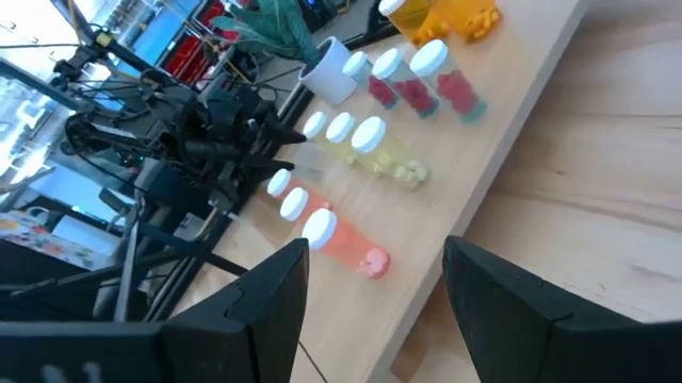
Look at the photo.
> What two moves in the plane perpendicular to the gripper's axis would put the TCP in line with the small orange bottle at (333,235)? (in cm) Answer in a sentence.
Shift 1.8 centimetres to the left and 4.7 centimetres down.
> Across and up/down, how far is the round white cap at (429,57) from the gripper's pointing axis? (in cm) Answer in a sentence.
In the gripper's own frame, pointing the fingers straight at the round white cap at (429,57) calls for a shift of 4.7 centimetres to the right and 6.0 centimetres up.
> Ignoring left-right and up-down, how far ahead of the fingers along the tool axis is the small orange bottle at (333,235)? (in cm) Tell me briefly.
Around 10.3 centimetres to go.
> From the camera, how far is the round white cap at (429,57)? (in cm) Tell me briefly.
Depth: 23.4 centimetres.
